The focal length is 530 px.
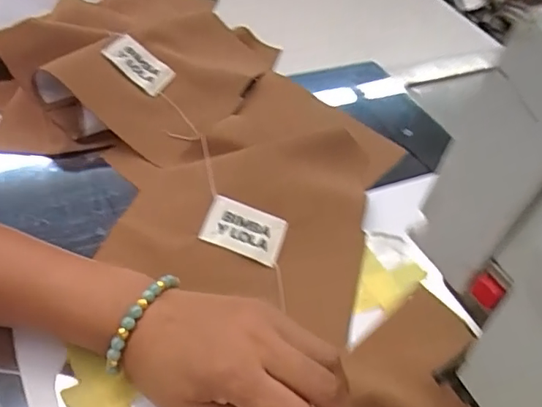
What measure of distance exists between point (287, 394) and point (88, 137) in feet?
0.945

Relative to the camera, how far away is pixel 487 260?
0.241 m

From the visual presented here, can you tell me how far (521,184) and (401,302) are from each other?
195 millimetres

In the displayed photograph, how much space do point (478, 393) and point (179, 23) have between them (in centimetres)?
45.6

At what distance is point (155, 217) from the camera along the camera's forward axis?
0.403 metres

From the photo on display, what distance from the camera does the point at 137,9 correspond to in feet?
2.017

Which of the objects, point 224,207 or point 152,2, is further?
point 152,2

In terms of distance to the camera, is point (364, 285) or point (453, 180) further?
point (364, 285)

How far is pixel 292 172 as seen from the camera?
43.3 centimetres

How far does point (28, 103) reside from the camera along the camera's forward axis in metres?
0.440

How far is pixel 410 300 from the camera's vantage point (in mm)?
395

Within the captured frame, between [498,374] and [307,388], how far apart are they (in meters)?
0.091

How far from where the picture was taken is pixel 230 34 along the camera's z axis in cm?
60.9

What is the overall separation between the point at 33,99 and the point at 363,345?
1.083 feet

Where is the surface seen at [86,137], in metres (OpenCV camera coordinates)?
(-0.157, -0.056, 0.444)

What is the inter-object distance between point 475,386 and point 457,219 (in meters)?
0.086

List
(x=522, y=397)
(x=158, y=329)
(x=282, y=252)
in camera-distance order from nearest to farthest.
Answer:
(x=522, y=397)
(x=158, y=329)
(x=282, y=252)

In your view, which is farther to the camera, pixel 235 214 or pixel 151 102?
pixel 151 102

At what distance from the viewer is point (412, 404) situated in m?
0.348

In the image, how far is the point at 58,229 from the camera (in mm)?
395

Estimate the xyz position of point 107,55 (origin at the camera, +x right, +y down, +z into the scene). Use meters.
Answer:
(-0.148, -0.133, 0.471)

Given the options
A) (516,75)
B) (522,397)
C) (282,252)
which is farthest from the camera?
(282,252)

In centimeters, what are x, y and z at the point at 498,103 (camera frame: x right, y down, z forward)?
(9.2, -4.0, 21.4)
